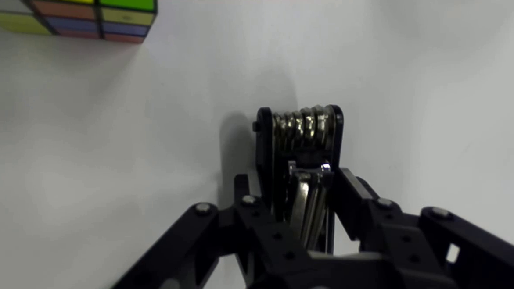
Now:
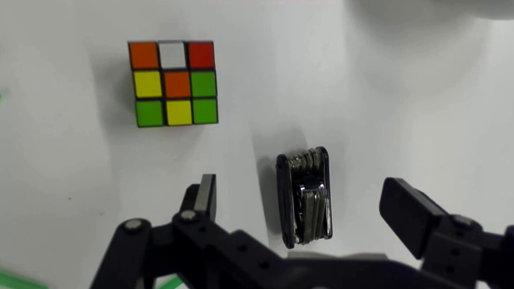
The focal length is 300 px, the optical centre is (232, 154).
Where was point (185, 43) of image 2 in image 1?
out of view
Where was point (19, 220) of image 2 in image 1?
out of view
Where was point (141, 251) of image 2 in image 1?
on the gripper
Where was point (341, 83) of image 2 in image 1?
[351, 16]
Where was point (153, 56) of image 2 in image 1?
out of view
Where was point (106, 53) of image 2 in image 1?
out of view
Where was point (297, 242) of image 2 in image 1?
hidden
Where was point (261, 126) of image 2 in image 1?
[232, 63]
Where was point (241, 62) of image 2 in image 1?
out of view
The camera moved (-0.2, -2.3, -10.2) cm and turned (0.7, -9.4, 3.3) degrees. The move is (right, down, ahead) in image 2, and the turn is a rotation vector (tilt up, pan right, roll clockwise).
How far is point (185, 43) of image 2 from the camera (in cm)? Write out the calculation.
Same point in image 1: out of view, so can't triangulate
Estimated depth ≈ 19.0 cm
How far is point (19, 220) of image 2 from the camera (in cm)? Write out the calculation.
Same point in image 1: out of view, so can't triangulate
Estimated depth ≈ 23.7 cm
